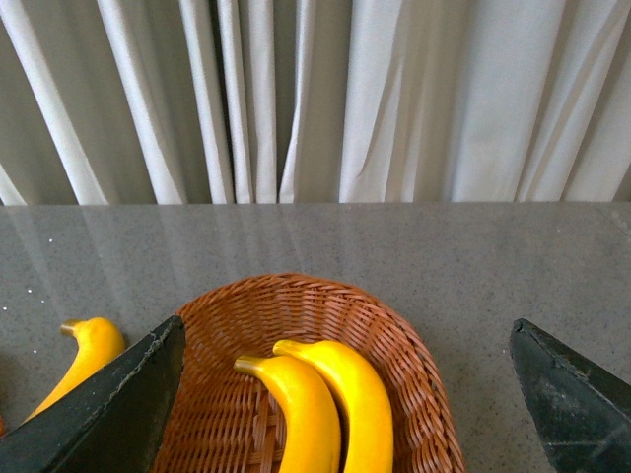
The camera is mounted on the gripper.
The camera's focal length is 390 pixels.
Operator: what correction lines the end effector up with the banana basket located at (x=227, y=424)? horizontal and vertical
Robot: Left: 80 mm, down: 219 mm.
Operator: Give the along-axis distance from the fingertip plane to the banana basket located at (x=227, y=424).
Robot: 124 mm.
